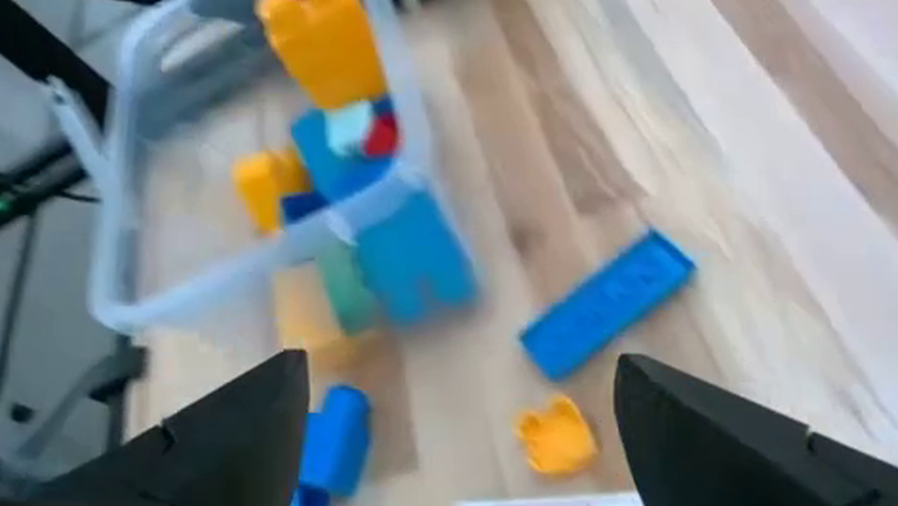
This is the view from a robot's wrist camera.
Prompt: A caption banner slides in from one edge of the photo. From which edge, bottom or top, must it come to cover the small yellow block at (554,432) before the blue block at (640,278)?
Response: bottom

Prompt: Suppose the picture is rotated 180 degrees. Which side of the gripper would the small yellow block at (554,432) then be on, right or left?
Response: left

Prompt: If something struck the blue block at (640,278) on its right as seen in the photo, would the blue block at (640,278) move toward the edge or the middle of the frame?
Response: the middle

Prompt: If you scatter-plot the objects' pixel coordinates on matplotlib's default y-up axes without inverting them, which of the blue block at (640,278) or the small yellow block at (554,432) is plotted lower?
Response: the blue block

